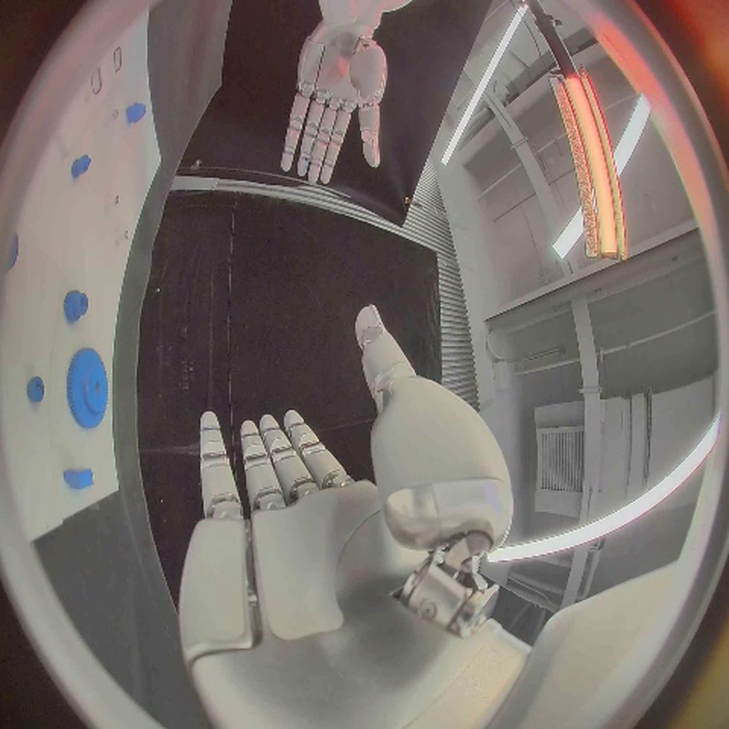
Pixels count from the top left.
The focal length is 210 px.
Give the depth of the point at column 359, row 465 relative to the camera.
Somewhere near 88.0 centimetres.
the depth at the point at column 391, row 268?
Looks like 103.7 centimetres.
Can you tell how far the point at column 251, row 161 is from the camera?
67.0 centimetres from the camera.
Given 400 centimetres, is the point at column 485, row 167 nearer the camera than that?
Yes
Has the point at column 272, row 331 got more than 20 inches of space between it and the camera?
Yes
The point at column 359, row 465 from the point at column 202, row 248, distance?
Close to 97.7 centimetres.
